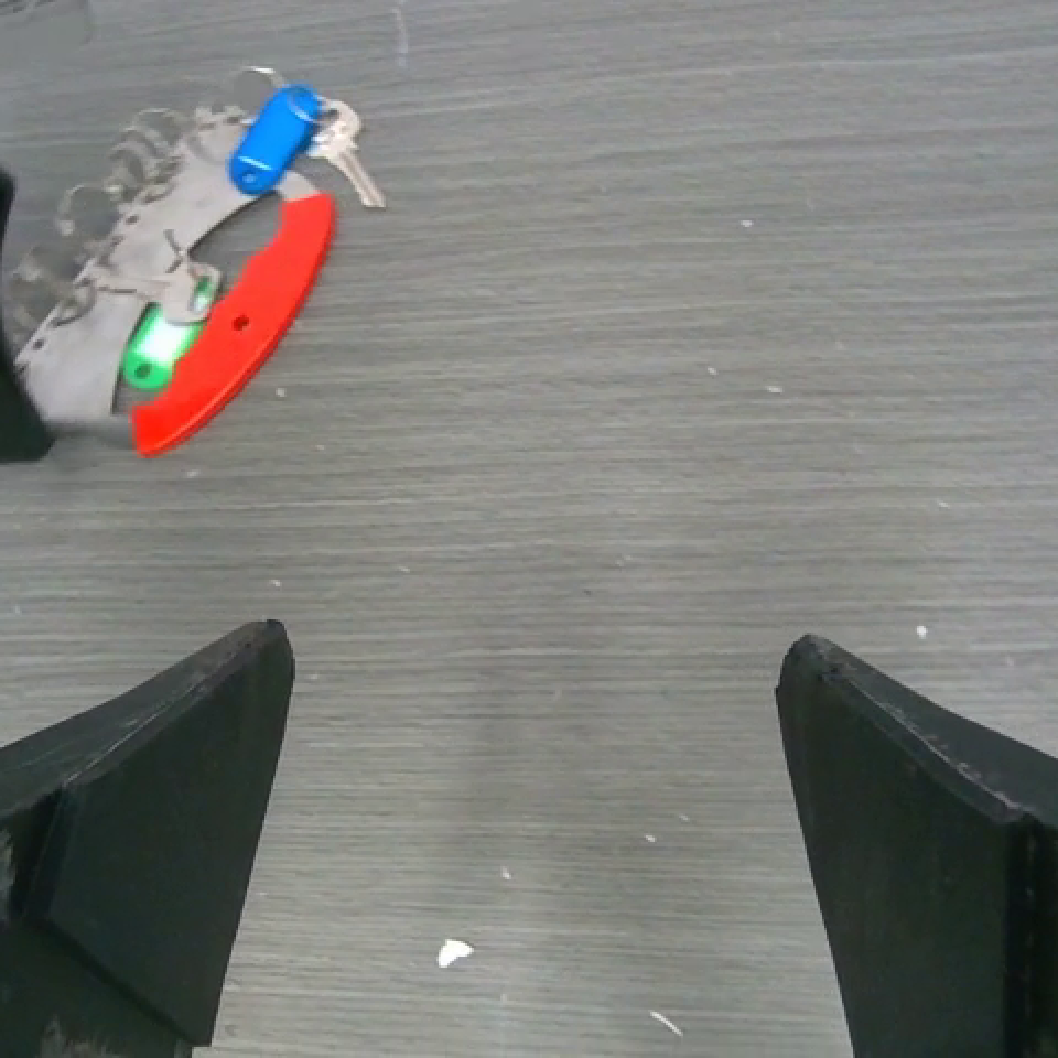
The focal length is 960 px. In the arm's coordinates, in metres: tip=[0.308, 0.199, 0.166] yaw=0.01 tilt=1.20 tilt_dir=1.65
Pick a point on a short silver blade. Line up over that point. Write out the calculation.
Short silver blade: at (355, 175)
Spot straight below the gripper: (616, 754)
Gap right in the picture ≈ -0.093 m
Gap up in the picture ≈ 0.216 m
Picture right, in the arm's axes = (cos(yaw), sin(yaw)) = (cos(0.01), sin(0.01)) = (1.000, 0.010)
Picture up, in the arm's axes = (-sin(yaw), cos(yaw)) = (-0.010, 1.000)
Move = gap right · picture right + gap up · picture up = -0.093 · (1.000, 0.010) + 0.216 · (-0.010, 1.000) = (-0.095, 0.215) m
New position = tip + move = (0.308, 0.199) + (-0.095, 0.215) = (0.213, 0.414) m
Distance to move = √((-0.095)² + 0.215²) = 0.235 m
Lined up before moving (within 0.02 m)? 0.235 ≥ 0.02, so no
